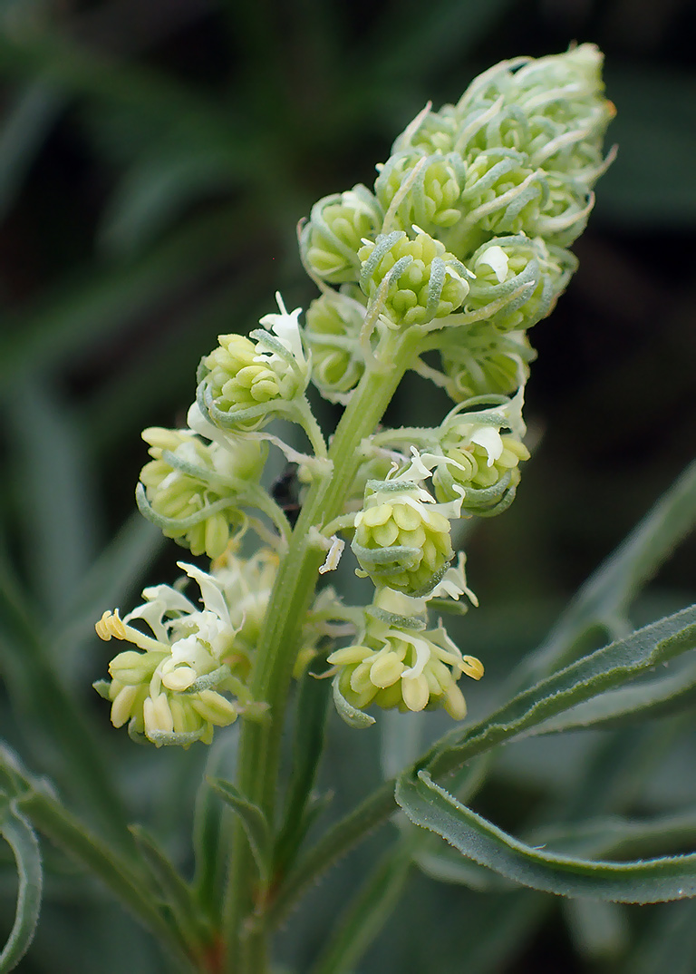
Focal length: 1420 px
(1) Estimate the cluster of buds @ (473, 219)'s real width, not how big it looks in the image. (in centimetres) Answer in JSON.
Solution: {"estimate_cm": 1.1}
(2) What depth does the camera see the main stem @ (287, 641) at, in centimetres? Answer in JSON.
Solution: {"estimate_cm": 7.5}
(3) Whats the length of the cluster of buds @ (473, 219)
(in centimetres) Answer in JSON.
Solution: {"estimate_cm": 2.2}
